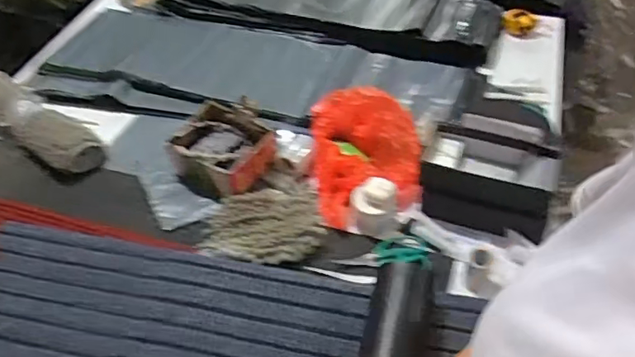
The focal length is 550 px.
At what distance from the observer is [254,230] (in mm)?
890

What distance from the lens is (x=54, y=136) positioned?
3.418ft

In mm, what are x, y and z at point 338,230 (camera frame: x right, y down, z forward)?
(37, 86, 912)

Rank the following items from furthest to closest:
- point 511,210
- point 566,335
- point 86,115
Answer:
point 86,115 > point 511,210 > point 566,335

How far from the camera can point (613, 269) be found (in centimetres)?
26.6

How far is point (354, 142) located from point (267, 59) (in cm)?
35.8

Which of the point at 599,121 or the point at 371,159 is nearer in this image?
the point at 371,159

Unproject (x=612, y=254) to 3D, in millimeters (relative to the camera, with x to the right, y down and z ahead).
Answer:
(152, 39, 273)

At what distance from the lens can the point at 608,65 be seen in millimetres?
2366

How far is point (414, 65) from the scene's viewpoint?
1.163 m

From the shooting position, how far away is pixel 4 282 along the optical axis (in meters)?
0.817

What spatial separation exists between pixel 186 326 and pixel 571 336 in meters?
0.578

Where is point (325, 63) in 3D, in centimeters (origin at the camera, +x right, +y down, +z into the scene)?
(2.1, -25.2, 122.7)

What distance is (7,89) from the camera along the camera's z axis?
1133 millimetres

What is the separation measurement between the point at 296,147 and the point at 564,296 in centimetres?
75.3

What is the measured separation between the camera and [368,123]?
1014 millimetres

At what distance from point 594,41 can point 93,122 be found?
231.7 cm

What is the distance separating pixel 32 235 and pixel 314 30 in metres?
0.708

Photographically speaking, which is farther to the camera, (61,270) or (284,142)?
(284,142)

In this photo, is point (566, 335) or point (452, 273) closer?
point (566, 335)

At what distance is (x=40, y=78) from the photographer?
4.018ft

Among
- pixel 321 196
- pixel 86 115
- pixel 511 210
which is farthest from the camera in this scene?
pixel 86 115

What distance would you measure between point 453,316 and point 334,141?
1.365 ft
